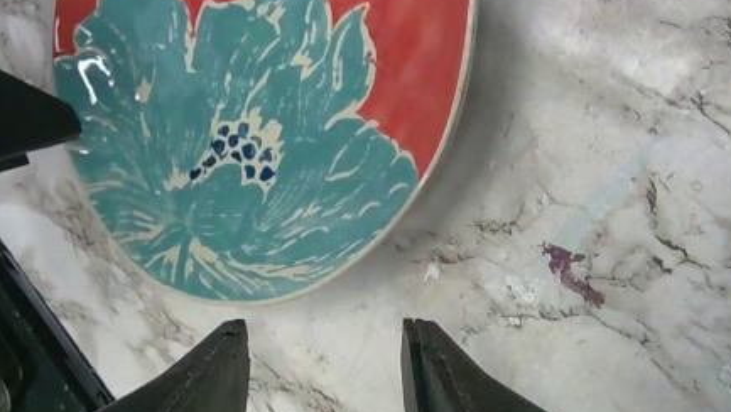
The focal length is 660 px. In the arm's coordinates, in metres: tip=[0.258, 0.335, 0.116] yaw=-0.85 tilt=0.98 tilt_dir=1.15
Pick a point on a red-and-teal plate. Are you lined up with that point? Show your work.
Red-and-teal plate: at (265, 29)
Spot straight below the gripper: (491, 300)
Offset right in the picture ≈ -0.087 m
Offset up in the picture ≈ 0.107 m
Picture right, in the arm's axes = (cos(yaw), sin(yaw)) = (cos(-0.85), sin(-0.85)) = (0.660, -0.751)
Picture up, in the arm's axes = (-sin(yaw), cos(yaw)) = (0.751, 0.660)
Move = offset right · picture right + offset up · picture up = -0.087 · (0.660, -0.751) + 0.107 · (0.751, 0.660) = (0.023, 0.136) m
Goal = tip + move = (0.258, 0.335) + (0.023, 0.136) = (0.281, 0.471) m
Length of the move = √(0.023² + 0.136²) = 0.138 m
Lined up (within 0.02 m)? 0.138 ≥ 0.02, so no
